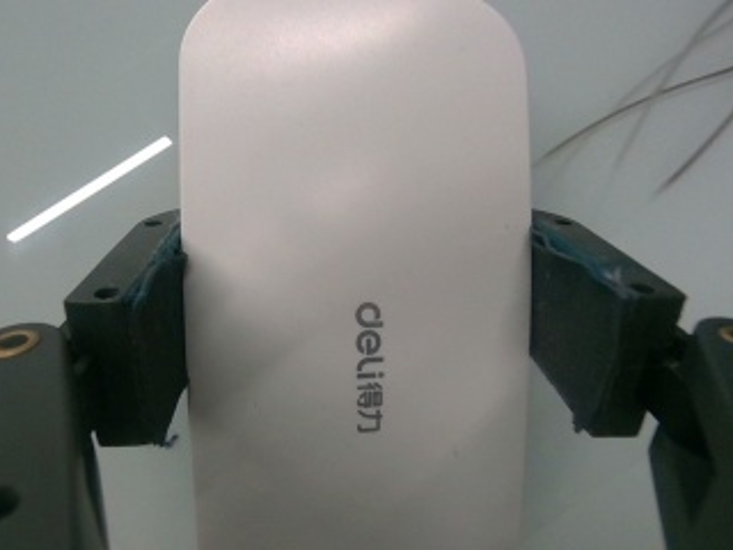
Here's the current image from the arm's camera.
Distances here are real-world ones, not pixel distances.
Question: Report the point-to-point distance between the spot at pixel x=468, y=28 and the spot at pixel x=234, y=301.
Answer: 70 millimetres.

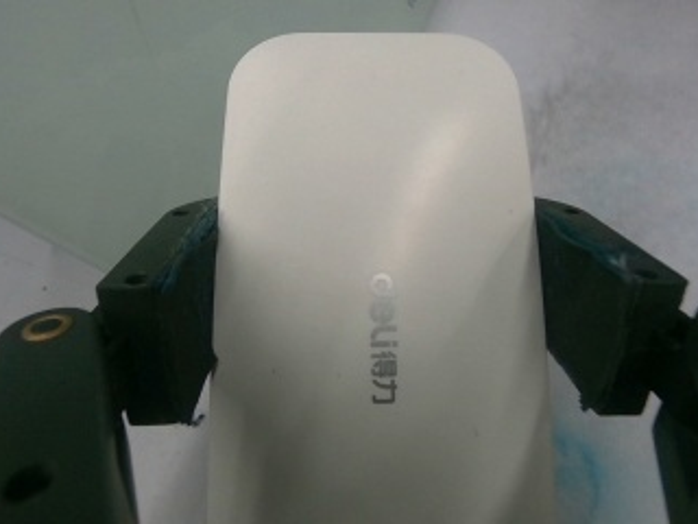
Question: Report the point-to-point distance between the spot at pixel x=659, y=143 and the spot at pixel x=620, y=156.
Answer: 15 millimetres.

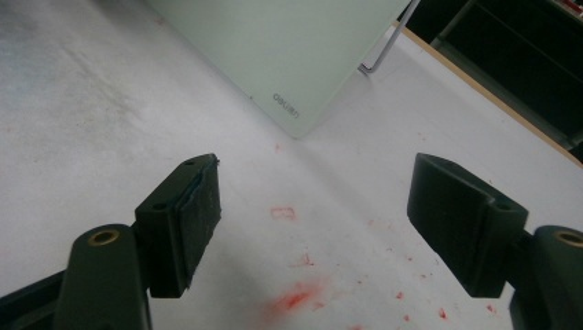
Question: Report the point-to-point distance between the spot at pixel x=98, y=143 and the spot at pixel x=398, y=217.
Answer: 178 millimetres.

